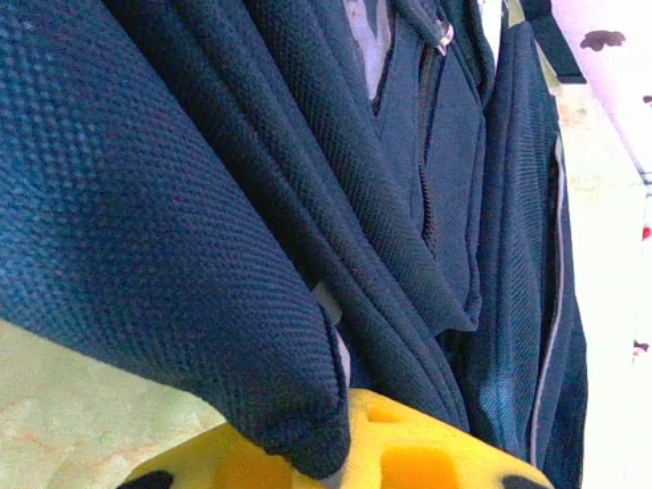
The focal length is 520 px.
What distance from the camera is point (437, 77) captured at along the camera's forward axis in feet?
0.72

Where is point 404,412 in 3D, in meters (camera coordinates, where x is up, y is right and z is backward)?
(-0.026, 0.012, -0.081)

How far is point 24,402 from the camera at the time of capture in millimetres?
169

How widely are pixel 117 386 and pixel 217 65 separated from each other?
0.15 metres

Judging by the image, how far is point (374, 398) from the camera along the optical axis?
0.09m

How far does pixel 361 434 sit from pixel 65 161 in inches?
2.05

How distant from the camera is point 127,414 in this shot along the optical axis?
0.632 ft

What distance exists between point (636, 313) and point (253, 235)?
0.76m

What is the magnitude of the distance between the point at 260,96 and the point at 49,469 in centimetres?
16.1

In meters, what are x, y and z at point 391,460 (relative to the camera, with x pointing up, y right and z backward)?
(-0.029, 0.009, -0.072)

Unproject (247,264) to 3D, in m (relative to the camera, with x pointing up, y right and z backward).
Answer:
(-0.002, -0.010, -0.064)

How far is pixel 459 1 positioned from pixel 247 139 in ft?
0.66

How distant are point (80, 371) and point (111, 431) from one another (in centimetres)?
2.6

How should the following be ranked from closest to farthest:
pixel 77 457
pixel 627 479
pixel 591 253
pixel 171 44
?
1. pixel 171 44
2. pixel 77 457
3. pixel 591 253
4. pixel 627 479

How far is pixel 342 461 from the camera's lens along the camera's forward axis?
66 mm

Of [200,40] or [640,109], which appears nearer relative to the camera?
[200,40]

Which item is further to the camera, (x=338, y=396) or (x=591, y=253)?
(x=591, y=253)

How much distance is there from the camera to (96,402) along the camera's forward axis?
0.18 meters

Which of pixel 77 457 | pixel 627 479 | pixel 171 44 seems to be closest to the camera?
pixel 171 44

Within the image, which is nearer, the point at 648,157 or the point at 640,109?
the point at 640,109

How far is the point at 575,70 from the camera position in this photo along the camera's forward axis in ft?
1.64

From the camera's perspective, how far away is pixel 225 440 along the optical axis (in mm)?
73

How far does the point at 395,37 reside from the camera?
0.19 meters
